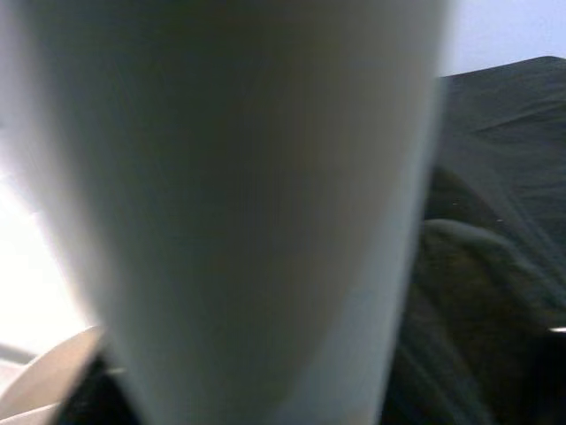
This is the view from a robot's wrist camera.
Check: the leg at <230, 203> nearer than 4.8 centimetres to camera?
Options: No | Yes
No
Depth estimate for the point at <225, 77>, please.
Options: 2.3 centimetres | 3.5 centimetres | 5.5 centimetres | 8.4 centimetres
8.4 centimetres
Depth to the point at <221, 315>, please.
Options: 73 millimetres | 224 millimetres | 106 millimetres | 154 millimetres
106 millimetres
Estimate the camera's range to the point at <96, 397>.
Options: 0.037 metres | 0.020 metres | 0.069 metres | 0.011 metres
0.069 metres
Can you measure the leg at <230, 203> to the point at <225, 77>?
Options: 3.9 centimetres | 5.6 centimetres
3.9 centimetres
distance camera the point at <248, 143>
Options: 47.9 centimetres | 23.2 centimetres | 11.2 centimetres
11.2 centimetres
